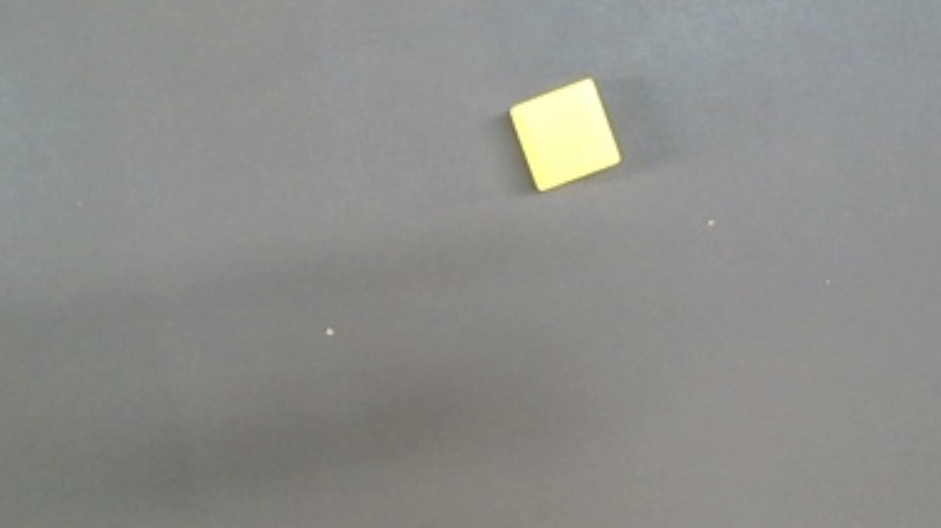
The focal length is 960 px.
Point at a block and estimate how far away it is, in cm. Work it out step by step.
Location: (565, 135)
Edges: (520, 151), (609, 119)
Span in pixels = sqrt((609 - 520)^2 + (151 - 119)^2) = 95 px
Physical span: about 5.2 cm
Depth = focal length * physical span / span in pixels = 960 * 5.2 / 95 = 52.5 cm
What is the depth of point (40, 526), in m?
0.63
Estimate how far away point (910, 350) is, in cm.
59.8
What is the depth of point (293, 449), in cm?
61.9
